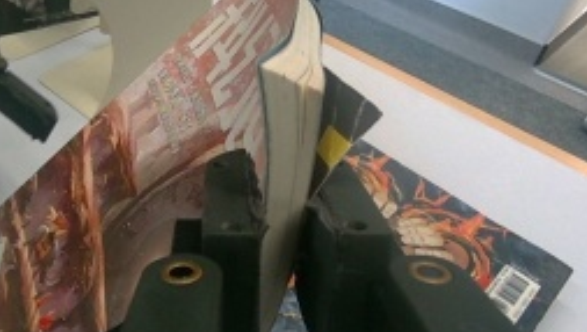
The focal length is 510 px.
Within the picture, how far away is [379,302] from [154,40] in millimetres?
363

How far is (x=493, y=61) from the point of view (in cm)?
174.8

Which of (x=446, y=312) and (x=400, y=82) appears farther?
(x=400, y=82)

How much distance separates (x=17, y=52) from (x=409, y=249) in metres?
0.390

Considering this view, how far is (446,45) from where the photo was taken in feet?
5.913

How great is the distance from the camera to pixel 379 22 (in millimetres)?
1884

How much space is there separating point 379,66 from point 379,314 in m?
0.435

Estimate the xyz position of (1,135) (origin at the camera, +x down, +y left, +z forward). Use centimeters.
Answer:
(-2.3, 22.5, 36.2)

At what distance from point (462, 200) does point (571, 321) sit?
0.288 feet

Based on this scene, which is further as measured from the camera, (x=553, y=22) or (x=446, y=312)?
(x=553, y=22)

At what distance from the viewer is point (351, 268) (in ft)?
0.257

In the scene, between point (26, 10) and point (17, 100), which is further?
point (26, 10)

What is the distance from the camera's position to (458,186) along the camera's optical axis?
0.377m

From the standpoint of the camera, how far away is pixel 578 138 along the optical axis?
1.506m

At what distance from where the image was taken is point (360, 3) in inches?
77.65

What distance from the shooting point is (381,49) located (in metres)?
1.742

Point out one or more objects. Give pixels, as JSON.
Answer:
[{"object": "red magazine", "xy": [119, 186]}]

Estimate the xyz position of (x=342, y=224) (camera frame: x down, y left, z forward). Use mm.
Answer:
(9, -7, 81)
